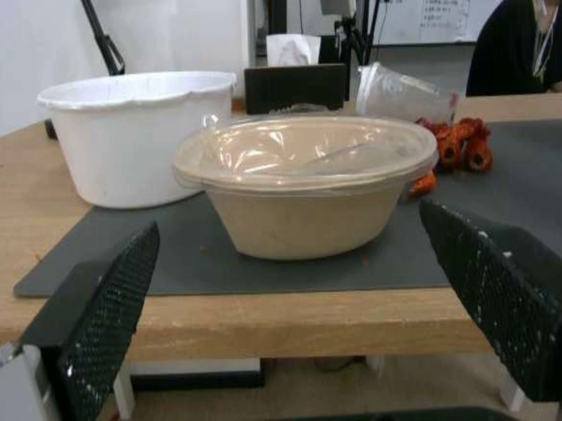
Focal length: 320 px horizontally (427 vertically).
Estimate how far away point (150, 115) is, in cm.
29.2
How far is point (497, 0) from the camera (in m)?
2.356
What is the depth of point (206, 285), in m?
0.228
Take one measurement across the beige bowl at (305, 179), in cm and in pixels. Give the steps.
Actual size ≈ 13.0 cm
Edge pixels: (302, 115), (309, 258)
Size in the image = √((309 − 302)² + (258 − 115)²) = 143 px
